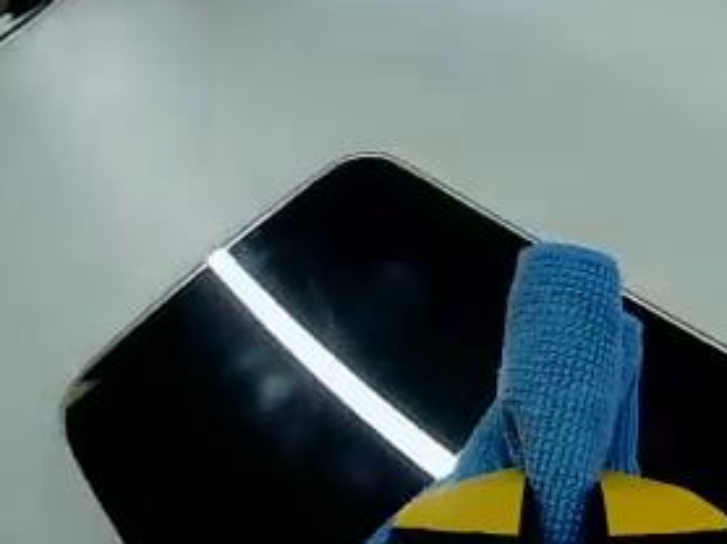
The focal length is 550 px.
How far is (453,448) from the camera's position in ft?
0.450

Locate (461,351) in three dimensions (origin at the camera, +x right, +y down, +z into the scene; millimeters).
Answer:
(27, 23, 154)

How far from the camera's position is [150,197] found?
234 mm

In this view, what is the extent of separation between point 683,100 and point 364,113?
149 millimetres

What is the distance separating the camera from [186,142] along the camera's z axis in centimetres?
25.4

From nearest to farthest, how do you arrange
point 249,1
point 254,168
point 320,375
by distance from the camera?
point 320,375, point 254,168, point 249,1

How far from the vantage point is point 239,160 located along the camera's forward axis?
0.236 metres

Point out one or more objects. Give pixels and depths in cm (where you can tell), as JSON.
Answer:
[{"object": "mirror", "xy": [268, 430]}, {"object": "table", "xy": [712, 116], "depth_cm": 20.4}, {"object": "cleaning cloth", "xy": [568, 364], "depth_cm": 10.5}]

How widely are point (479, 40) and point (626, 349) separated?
0.700ft

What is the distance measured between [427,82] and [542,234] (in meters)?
0.110

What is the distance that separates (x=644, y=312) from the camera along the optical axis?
14.8cm

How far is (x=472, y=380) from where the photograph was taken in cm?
14.8

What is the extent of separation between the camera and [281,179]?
22.3cm

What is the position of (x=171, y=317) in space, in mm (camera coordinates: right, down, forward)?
(-68, 16, 183)

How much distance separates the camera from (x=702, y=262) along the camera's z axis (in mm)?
159

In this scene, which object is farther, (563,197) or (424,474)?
(563,197)

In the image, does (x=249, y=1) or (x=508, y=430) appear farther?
(x=249, y=1)

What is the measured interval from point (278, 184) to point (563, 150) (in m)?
0.116
